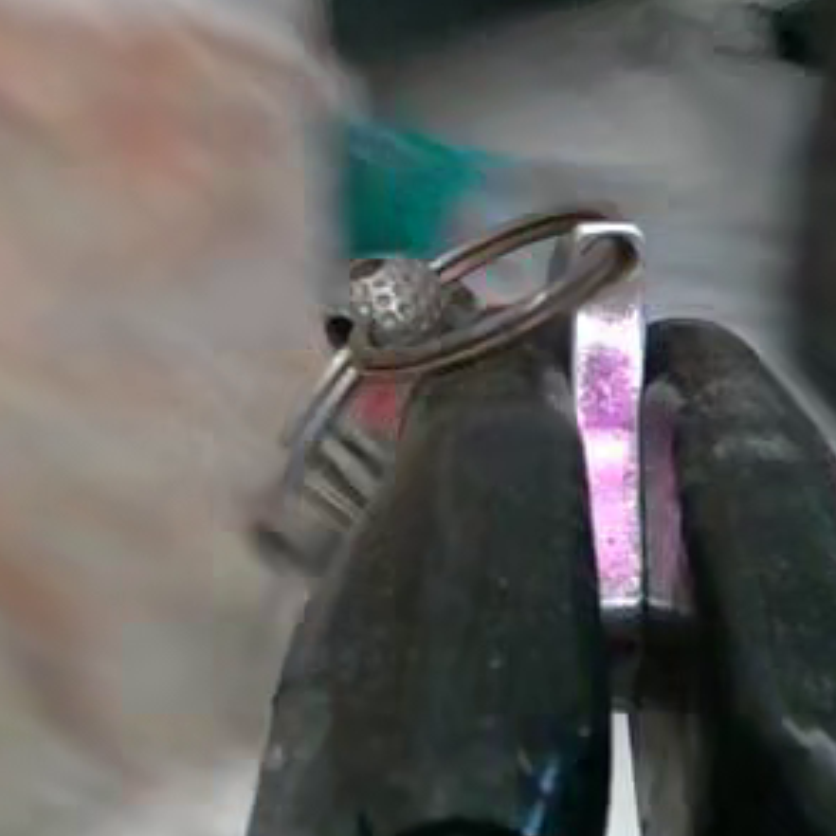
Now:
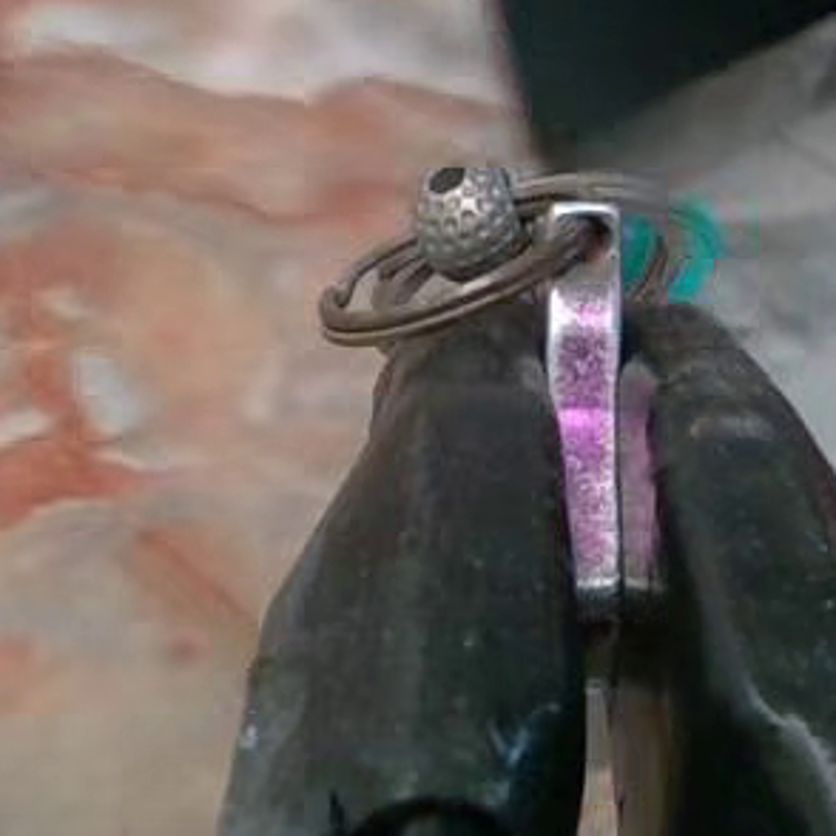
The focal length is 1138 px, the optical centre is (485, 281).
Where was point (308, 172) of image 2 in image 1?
[90, 93]
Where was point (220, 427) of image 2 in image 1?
out of view
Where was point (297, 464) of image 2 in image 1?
[29, 379]
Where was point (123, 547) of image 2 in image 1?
out of view
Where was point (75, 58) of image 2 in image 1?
out of view
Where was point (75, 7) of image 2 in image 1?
out of view
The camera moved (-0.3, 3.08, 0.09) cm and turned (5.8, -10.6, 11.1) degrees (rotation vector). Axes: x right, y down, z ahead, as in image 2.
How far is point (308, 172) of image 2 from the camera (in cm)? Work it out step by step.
Match in image 1: (90, 93)
Lens distortion: small
Corrected for the turn = (90, 93) rotated by (-5.8, 10.6, -11.1) degrees = (299, 271)
Shift in y = 271 − 172 = 99 px
Pixels from centre = 271 − 281 = -10 px
Depth = (focal length × move down − pixels from centre × move ahead) ÷ shift = (1138 × 3.08 − (-10) × 0.09) ÷ 99 = (3505.04 − (-0.9)) ÷ 99 = 3505.94 ÷ 99 = 35.4 cm
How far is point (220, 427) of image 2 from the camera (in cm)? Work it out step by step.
Match in image 1: out of view, so can't triangulate
Depth by eye ≈ 38.2 cm
